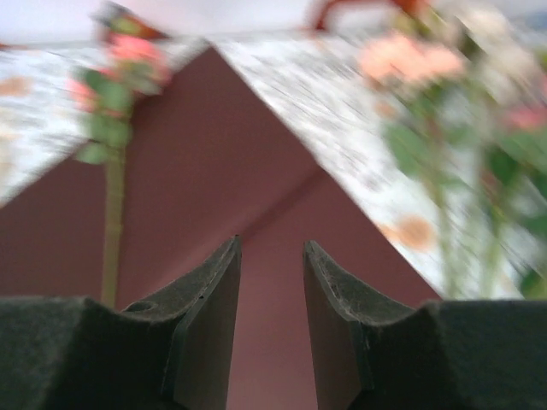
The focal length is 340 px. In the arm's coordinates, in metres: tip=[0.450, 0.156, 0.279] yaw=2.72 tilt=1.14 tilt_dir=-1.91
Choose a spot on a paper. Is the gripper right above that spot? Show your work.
Paper: pixel (222, 144)
Where the gripper would land: (314, 276)
Offset right in the picture ≈ -0.120 m
Offset up in the picture ≈ 0.176 m
Picture right, in the arm's axes = (cos(yaw), sin(yaw)) = (cos(2.72), sin(2.72)) = (-0.912, 0.409)
Picture up, in the arm's axes = (-sin(yaw), cos(yaw)) = (-0.409, -0.912)
Move = offset right * picture right + offset up * picture up = -0.120 * (-0.912, 0.409) + 0.176 * (-0.409, -0.912) = (0.037, -0.210) m
New position = tip + move = (0.450, 0.156) + (0.037, -0.210) = (0.487, -0.054) m
Length of the move = sqrt(0.037^2 + (-0.210)^2) = 0.213 m
Lined up (within 0.02 m)? 0.213 >= 0.02, so no
